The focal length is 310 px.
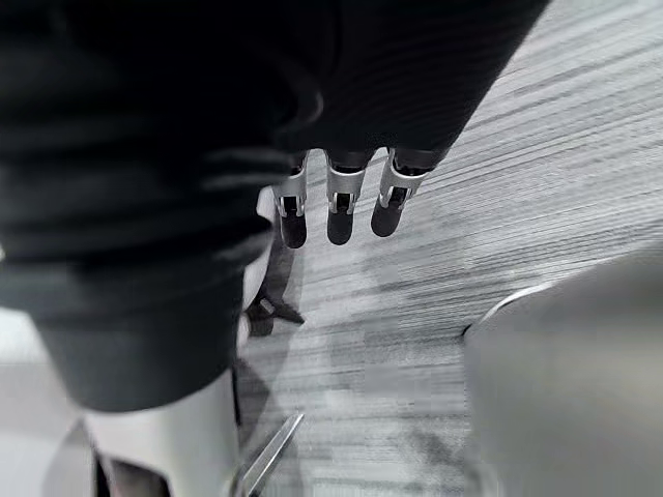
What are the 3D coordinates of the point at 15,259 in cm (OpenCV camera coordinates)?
(-4.9, 0.0, 4.9)

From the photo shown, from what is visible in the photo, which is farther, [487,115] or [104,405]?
[487,115]

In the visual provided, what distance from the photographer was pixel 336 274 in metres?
0.67

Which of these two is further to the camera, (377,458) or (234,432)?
(377,458)

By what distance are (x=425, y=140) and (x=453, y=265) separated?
20.97 inches

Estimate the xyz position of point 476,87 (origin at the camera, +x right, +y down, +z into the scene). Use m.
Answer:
(0.031, -0.035, 0.062)

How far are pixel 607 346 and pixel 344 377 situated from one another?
0.53m

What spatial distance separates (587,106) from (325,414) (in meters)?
0.72

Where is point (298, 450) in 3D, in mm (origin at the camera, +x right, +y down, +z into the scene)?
(-46, 402, 660)

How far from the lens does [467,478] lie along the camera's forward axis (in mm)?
504

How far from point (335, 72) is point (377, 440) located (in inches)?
25.78

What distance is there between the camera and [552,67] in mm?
526

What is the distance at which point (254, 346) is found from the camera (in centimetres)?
75.4

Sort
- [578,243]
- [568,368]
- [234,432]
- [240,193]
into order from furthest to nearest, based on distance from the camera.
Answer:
[578,243], [568,368], [234,432], [240,193]

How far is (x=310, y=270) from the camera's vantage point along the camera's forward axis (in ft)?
2.32

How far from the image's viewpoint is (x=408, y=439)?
557mm

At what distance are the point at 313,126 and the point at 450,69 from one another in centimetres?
2.7

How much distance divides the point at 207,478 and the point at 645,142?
68.0cm

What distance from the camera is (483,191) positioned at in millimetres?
552

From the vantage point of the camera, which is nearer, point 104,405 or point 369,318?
point 104,405

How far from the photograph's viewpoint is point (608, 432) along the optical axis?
13.6cm

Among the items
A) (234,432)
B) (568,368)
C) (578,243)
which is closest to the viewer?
(234,432)

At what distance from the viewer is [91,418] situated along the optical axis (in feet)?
0.20
